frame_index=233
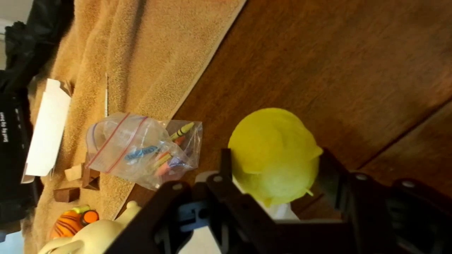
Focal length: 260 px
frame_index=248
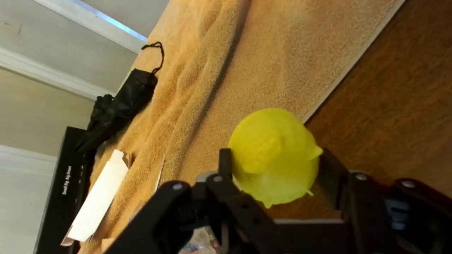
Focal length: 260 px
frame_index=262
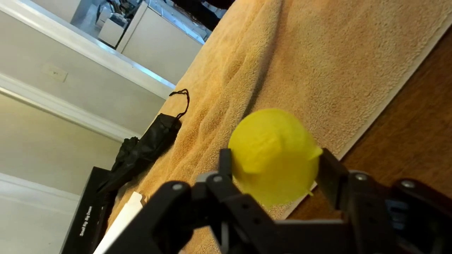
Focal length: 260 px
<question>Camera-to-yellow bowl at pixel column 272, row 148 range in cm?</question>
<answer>14.1 centimetres</answer>
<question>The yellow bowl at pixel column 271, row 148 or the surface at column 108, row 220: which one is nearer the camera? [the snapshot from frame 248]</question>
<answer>The yellow bowl at pixel column 271, row 148</answer>
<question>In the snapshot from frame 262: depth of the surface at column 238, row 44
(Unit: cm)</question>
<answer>43.3 centimetres</answer>
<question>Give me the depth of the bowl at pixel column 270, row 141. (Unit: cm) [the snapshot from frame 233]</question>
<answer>14.3 centimetres</answer>
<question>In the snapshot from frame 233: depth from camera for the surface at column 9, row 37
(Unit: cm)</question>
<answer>62.8 centimetres</answer>
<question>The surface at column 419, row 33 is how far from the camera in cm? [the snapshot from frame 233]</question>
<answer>17.1 centimetres</answer>
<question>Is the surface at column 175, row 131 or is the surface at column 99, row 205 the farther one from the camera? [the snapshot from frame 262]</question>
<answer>The surface at column 99, row 205</answer>
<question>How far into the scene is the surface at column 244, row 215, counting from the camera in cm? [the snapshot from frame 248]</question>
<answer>9.0 centimetres</answer>
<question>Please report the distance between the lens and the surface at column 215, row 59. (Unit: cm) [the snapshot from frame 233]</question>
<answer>28.9 centimetres</answer>
